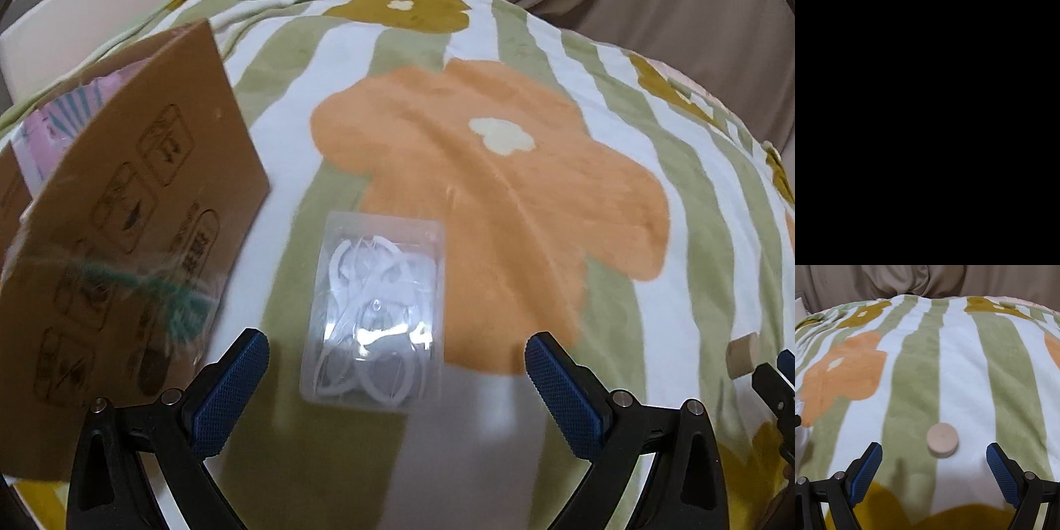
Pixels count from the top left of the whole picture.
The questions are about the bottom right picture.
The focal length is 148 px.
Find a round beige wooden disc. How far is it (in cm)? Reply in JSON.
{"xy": [942, 440], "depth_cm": 14.5}
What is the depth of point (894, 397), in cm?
20.1
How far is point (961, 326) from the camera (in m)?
0.241
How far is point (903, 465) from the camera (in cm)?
15.2
